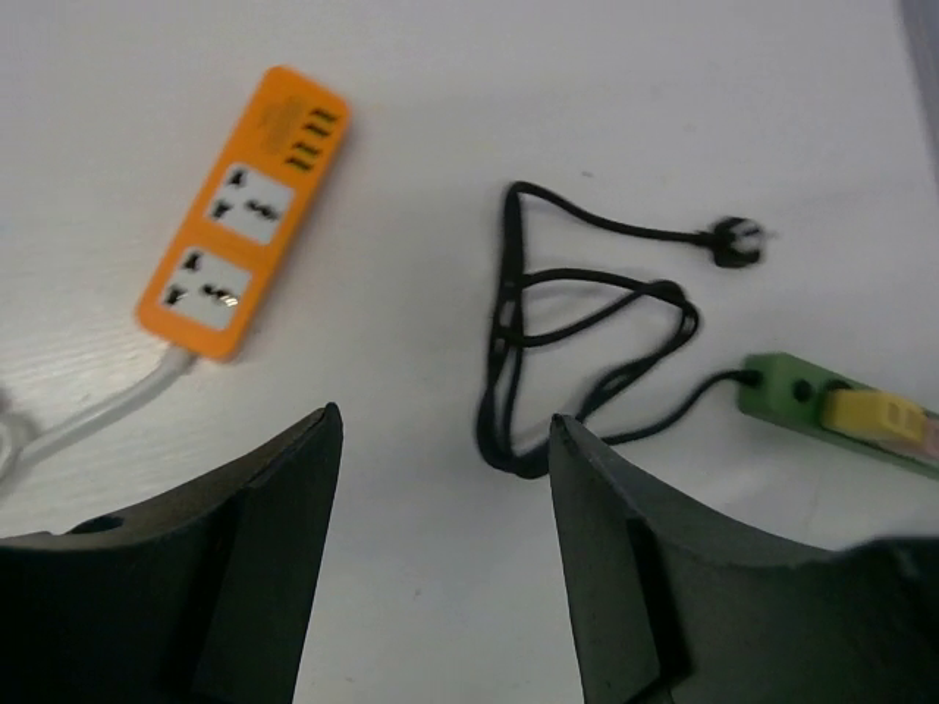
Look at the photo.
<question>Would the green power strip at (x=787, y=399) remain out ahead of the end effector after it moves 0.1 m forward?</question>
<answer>Yes</answer>
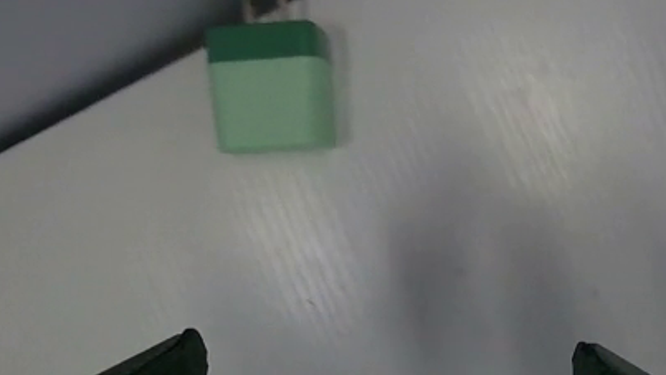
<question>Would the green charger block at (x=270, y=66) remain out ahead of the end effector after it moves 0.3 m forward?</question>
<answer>No</answer>
